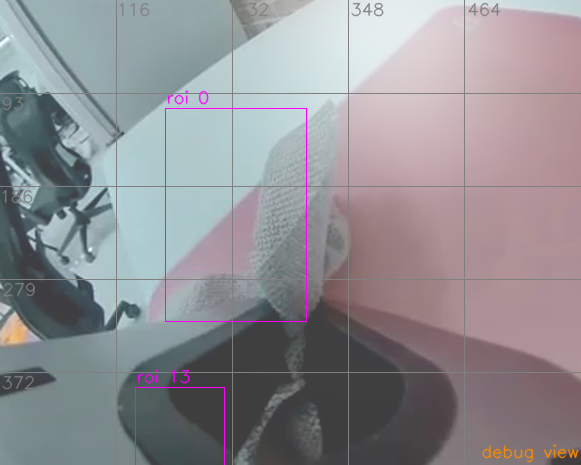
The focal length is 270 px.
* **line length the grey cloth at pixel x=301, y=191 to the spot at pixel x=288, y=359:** 7.1 cm
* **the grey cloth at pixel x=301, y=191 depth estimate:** 9.5 cm
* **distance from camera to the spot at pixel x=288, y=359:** 11.4 cm
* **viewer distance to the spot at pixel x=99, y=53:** 45.9 cm
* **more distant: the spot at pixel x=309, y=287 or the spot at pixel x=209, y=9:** the spot at pixel x=209, y=9
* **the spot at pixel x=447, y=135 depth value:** 14.0 cm
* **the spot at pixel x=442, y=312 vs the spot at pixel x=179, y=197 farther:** the spot at pixel x=179, y=197
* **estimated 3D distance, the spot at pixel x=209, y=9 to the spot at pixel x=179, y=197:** 69.3 cm
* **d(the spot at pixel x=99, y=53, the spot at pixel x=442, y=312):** 76.7 cm
